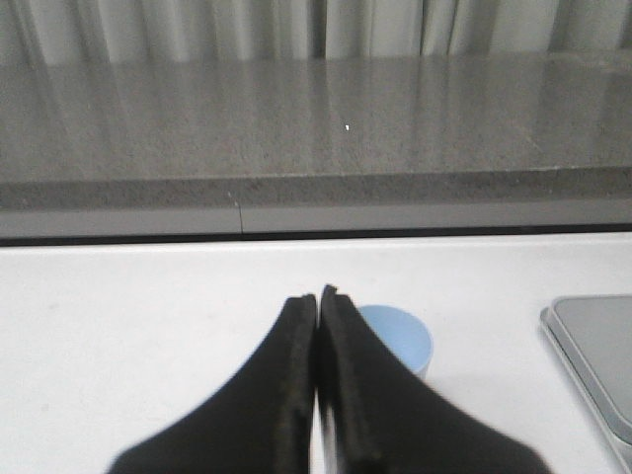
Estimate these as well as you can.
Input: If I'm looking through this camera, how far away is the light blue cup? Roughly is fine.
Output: 381 mm
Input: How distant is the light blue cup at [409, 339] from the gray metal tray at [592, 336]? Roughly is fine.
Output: 163 mm
